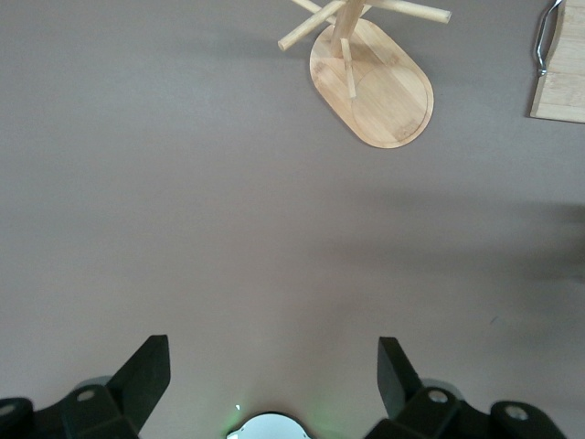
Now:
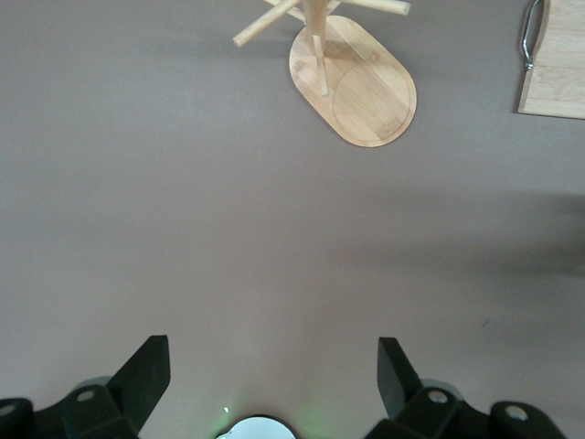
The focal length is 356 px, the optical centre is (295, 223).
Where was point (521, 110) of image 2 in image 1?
[533, 114]
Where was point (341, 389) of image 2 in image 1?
[352, 385]
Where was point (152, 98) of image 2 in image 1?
[169, 96]
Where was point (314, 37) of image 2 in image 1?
[342, 40]
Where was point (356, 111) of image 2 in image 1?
[374, 112]
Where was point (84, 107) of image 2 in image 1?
[99, 104]
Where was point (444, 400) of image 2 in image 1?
on the gripper
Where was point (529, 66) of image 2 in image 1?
[543, 72]
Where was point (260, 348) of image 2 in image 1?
[272, 346]
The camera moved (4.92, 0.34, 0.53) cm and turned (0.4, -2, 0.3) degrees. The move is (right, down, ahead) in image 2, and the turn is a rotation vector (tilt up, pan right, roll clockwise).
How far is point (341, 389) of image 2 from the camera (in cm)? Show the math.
Same point in image 1: (352, 385)
Lens distortion: small
With the camera's turn undone = (352, 385) rotated by (-0.4, 2, -0.3) degrees = (366, 389)
Parallax in x = 366 - 341 = 25 px
Pixels from centre = 366 - 295 = 71 px
Depth = (focal length * move right - pixels from centre * move ahead) / parallax = (356 * 4.92 - 71 * 0.53) / 25 = (1751.52 - 37.63) / 25 = 1713.89 / 25 = 68.6 cm
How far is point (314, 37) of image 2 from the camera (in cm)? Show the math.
Same point in image 1: (342, 40)
Lens distortion: small
With the camera's turn undone = (342, 40) rotated by (-0.4, 2, -0.3) degrees = (354, 42)
Parallax in x = 354 - 314 = 40 px
Pixels from centre = 354 - 295 = 59 px
Depth = (focal length * move right - pixels from centre * move ahead) / parallax = (356 * 4.92 - 59 * 0.53) / 40 = (1751.52 - 31.27) / 40 = 1720.25 / 40 = 43.0 cm
